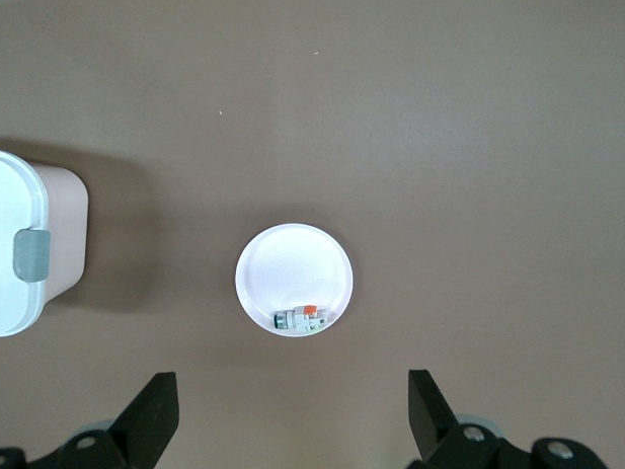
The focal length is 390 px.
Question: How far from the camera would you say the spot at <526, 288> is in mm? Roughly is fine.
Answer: The z-distance from the camera to the spot at <526, 288> is 618 mm.

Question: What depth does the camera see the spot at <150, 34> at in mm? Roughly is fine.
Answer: From where the picture was taken, the spot at <150, 34> is about 580 mm away.

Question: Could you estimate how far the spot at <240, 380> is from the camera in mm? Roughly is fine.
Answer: The spot at <240, 380> appears at a camera distance of 667 mm.

